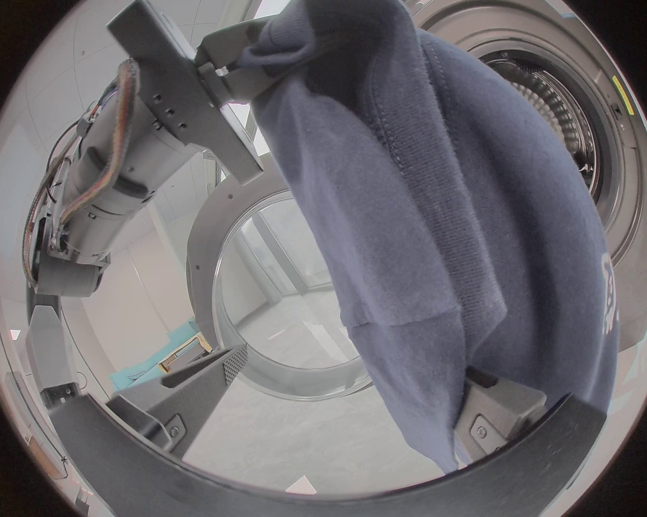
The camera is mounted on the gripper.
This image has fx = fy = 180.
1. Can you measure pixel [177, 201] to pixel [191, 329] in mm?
2608 millimeters
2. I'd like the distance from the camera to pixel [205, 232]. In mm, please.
248 millimeters
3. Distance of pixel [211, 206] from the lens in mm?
244 millimeters
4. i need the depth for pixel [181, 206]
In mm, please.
3127 millimeters
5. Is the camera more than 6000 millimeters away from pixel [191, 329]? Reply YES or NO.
NO
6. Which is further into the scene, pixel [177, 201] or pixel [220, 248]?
Pixel [177, 201]
